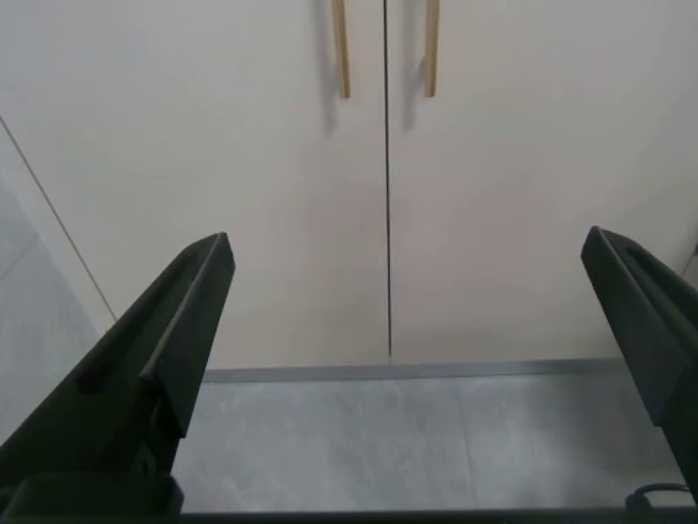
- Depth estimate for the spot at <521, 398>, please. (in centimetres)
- In camera coordinates, the spot at <521, 398> has a depth of 83.9 cm.
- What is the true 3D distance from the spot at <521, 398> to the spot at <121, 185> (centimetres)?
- The vector from the spot at <521, 398> to the spot at <121, 185> has a length of 72.5 cm.
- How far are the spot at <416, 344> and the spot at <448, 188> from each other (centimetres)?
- The direct distance between the spot at <416, 344> and the spot at <448, 188> works out to 29.1 cm.
